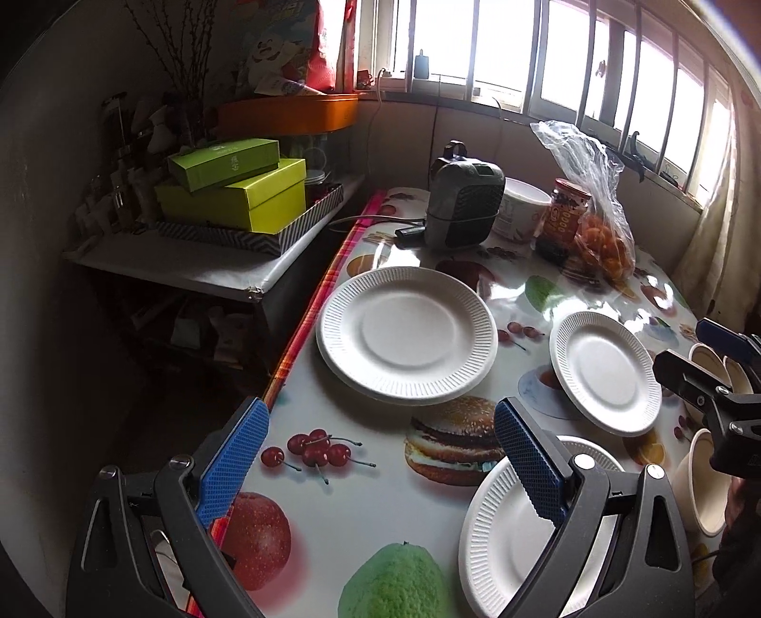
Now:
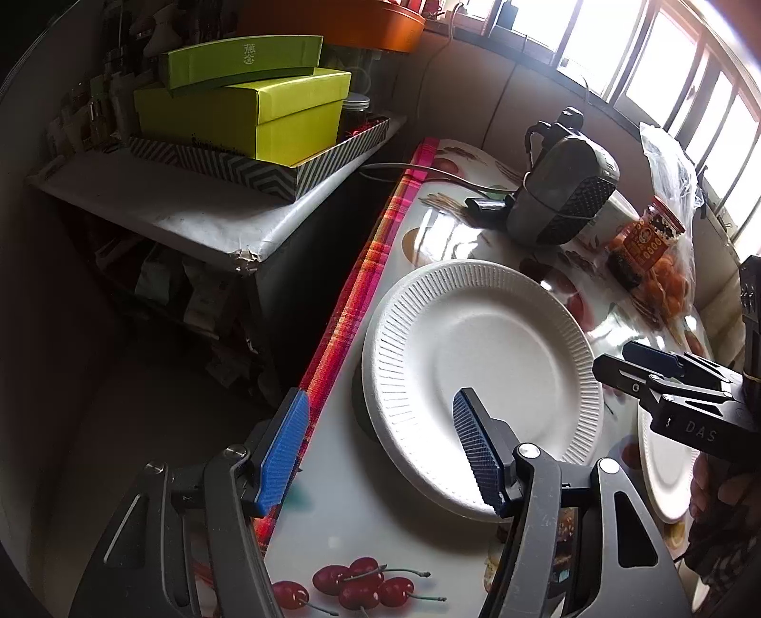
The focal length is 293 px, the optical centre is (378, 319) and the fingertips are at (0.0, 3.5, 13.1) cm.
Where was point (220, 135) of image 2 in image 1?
[226, 218]
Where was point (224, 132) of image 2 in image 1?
[228, 216]
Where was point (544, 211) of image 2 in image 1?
[442, 223]
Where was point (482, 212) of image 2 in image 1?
[406, 237]
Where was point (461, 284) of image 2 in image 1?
[379, 281]
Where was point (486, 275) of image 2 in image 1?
[397, 273]
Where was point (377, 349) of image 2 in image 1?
[323, 320]
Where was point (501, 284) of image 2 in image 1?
[409, 276]
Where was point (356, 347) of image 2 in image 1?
[316, 326]
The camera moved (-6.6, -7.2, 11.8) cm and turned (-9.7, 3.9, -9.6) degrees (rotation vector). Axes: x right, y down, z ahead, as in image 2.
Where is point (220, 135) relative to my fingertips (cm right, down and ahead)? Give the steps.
In image 1: (226, 218)
Lens distortion: too large to triangulate
Estimated depth ≈ 20.7 cm
Right of the camera ≈ -15.0 cm
Down from the camera ≈ -17.5 cm
Offset = (right, down, depth) − fingertips = (-15.0, -17.5, 20.7) − (0.0, 3.5, 13.1) = (-15.0, -21.0, 7.6) cm
Between the fingers? no
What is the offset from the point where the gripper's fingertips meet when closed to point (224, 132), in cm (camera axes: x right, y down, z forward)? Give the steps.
In image 1: (228, 216)
Lens distortion: too large to triangulate
Estimated depth ≈ 20.4 cm
Right of the camera ≈ -14.3 cm
Down from the camera ≈ -17.4 cm
Offset = (right, down, depth) − fingertips = (-14.3, -17.4, 20.4) − (0.0, 3.5, 13.1) = (-14.3, -20.9, 7.3) cm
Between the fingers? no
